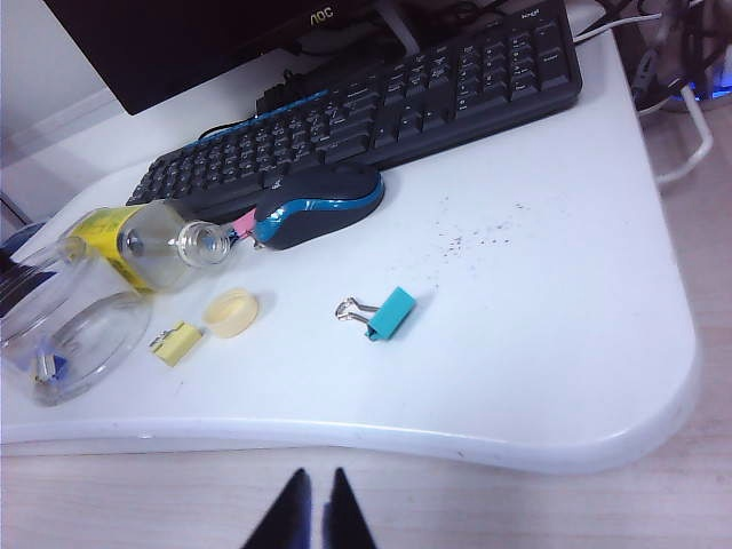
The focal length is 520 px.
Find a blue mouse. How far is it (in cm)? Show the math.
Pixel: (318, 200)
Endpoints: (255, 223), (381, 177)
Span in pixels = √((381 − 255)² + (223 − 177)²) = 134 px
Actual span ≈ 9.2 cm
Depth = focal length × actual span ÷ span in pixels = 520 × 9.2 ÷ 134 = 35.7 cm
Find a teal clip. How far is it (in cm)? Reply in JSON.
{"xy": [382, 325], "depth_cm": 24.3}
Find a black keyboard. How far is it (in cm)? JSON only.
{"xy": [501, 77], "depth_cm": 36.0}
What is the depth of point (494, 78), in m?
0.364
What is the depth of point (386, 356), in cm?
24.2
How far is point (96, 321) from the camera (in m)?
0.347
